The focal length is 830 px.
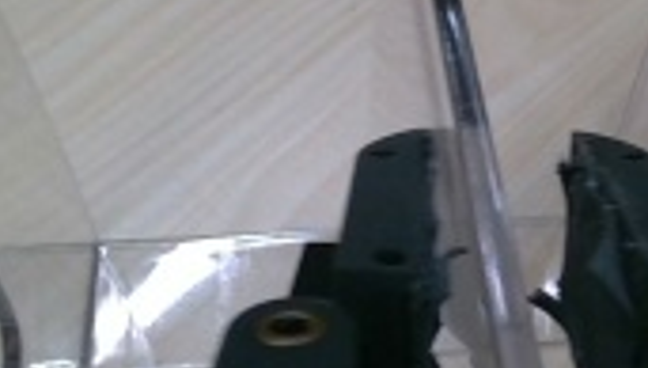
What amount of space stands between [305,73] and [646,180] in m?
0.205

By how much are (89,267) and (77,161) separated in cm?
3.9

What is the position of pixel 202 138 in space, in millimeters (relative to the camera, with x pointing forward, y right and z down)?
(271, -38, -15)

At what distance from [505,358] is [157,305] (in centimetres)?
17.2

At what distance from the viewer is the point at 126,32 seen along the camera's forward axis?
30.0 cm

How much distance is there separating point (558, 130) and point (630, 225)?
197 millimetres

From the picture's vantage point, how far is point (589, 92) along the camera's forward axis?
0.280 meters

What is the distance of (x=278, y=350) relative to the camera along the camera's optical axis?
6.8cm

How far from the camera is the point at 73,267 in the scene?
0.796ft

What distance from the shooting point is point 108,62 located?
0.292 meters

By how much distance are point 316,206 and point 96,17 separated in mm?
115

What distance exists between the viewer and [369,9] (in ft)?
1.002

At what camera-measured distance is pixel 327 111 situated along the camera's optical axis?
0.276 m

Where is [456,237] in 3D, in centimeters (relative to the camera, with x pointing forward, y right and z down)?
(8.7, 1.4, 0.6)

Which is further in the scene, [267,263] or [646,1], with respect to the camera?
[646,1]

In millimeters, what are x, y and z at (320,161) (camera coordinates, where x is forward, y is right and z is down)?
(264, 0, -7)

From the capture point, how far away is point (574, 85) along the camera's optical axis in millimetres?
282

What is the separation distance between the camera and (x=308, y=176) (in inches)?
10.27

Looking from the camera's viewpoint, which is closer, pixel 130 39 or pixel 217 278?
pixel 217 278

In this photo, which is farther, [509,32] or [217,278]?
[509,32]
